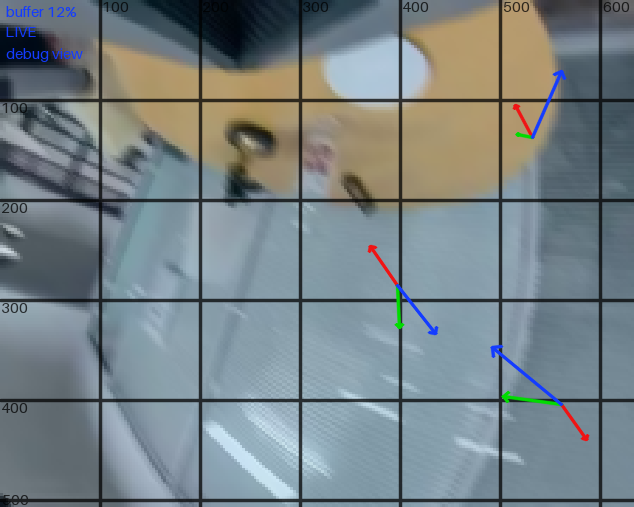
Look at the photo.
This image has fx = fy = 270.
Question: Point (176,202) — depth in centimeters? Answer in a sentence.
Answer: The scene depth at point (176,202) is 191.8 cm.

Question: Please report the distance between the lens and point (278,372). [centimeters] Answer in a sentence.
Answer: Seen from the camera, point (278,372) lies at a depth of 110.0 cm.

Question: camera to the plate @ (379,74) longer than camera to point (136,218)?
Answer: No

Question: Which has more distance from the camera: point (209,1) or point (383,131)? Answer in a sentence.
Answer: Between point (383,131) and point (209,1), the object deeper in the scene is point (383,131).

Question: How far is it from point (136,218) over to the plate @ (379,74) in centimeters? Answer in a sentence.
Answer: The vector from point (136,218) to the plate @ (379,74) has a length of 281.7 cm.

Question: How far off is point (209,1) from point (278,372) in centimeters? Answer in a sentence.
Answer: The distance separating point (278,372) and point (209,1) is roughly 119.0 cm.

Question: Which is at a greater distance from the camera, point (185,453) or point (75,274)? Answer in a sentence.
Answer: Of point (185,453) and point (75,274), the one farther from the camera is point (75,274).

